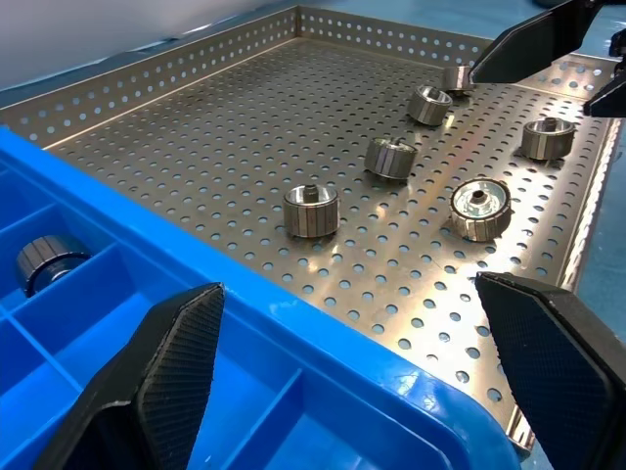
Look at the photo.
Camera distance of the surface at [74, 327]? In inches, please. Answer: 7.6 inches.
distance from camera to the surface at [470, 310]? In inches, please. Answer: 8.8 inches, roughly.
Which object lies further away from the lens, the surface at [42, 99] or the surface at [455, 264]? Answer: The surface at [42, 99] is the more distant one.
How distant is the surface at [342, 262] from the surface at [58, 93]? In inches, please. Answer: Close to 12.5 inches.
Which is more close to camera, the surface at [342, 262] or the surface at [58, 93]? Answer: Closer: the surface at [342, 262]
